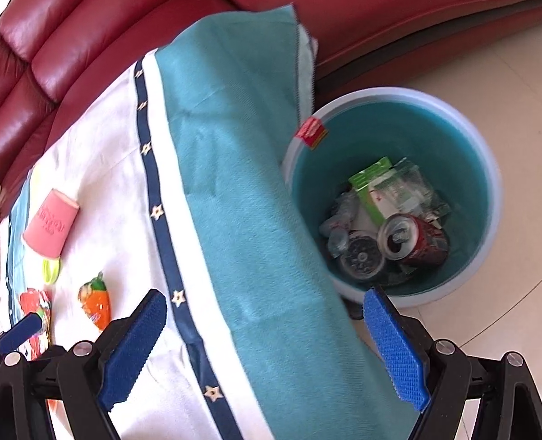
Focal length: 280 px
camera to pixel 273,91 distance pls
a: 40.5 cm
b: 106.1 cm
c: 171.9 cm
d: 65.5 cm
a
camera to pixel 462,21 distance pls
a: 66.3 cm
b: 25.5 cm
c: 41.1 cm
c
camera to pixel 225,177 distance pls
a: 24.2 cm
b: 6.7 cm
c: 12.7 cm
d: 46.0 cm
a
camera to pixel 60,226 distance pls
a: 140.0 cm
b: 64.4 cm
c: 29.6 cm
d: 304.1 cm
c
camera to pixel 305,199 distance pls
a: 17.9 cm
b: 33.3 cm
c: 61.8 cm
b
